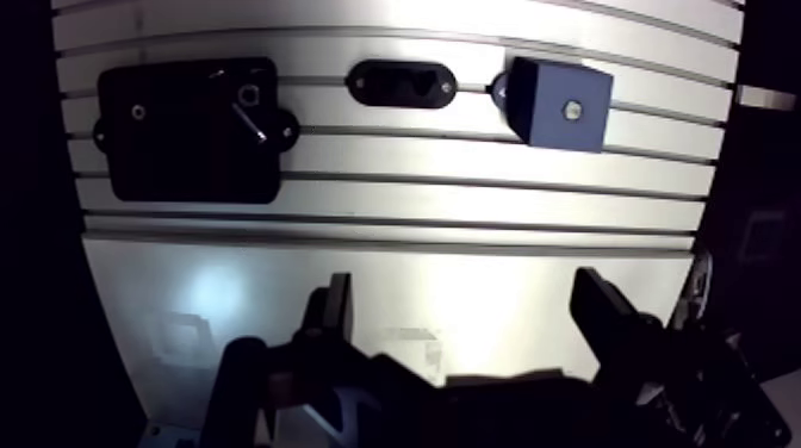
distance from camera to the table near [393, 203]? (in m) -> Depth: 0.483 m.
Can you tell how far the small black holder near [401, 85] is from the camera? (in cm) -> Approximately 41.5 cm.
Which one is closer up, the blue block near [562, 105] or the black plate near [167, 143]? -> The blue block sits closer.
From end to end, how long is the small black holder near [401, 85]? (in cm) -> Maybe 10.6 cm.
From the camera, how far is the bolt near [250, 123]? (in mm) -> About 428 mm from the camera.
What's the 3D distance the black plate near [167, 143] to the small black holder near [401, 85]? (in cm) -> Straight line: 24.9 cm.
